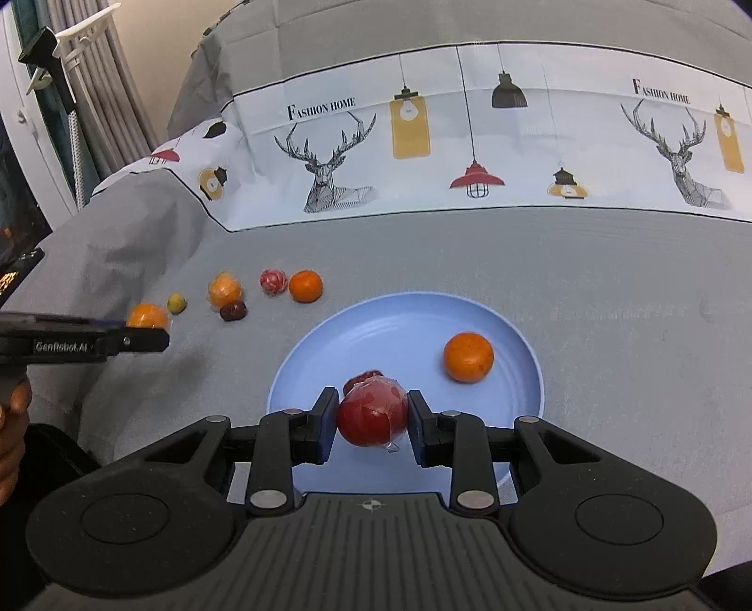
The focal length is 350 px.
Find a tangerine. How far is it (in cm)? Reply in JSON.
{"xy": [468, 353], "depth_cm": 24.5}
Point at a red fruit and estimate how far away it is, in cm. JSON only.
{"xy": [372, 416], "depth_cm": 12.7}
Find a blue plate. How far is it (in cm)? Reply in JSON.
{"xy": [398, 333], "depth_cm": 30.7}
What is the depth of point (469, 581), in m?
0.038
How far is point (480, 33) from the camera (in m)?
0.420
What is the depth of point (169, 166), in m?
0.485
